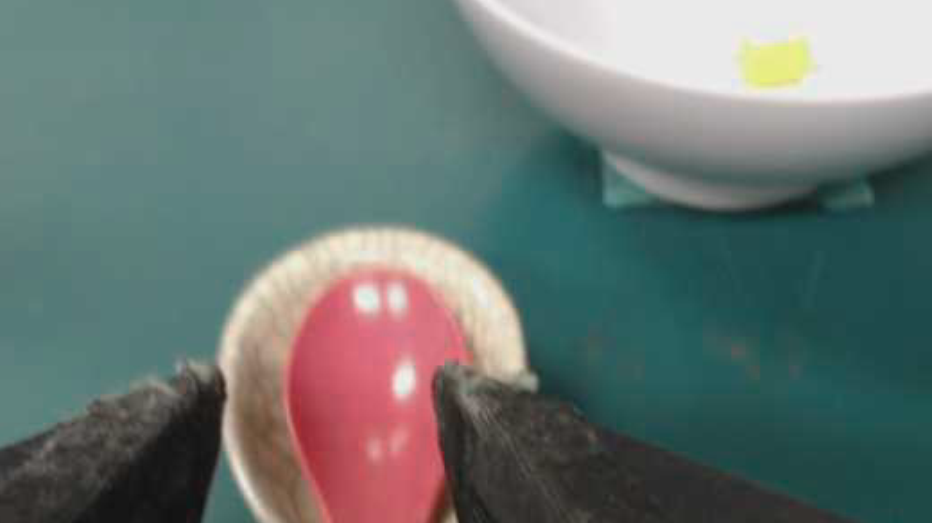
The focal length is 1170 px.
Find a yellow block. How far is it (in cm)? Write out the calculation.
Pixel: (773, 65)
Opposite edges: (738, 67), (813, 61)
Size in pixels = sqrt((813 - 738)^2 + (67 - 61)^2) = 75 px
True size: about 1.8 cm
Distance = focal length * true size / size in pixels = 1170 * 1.8 / 75 = 28.1 cm
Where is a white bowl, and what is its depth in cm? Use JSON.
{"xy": [592, 68], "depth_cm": 22.9}
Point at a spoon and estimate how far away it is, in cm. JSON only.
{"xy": [370, 443], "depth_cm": 23.7}
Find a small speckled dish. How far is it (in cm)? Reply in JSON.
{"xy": [264, 328], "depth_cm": 25.2}
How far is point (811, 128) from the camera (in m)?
0.224
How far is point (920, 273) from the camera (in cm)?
27.7
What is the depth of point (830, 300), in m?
0.274
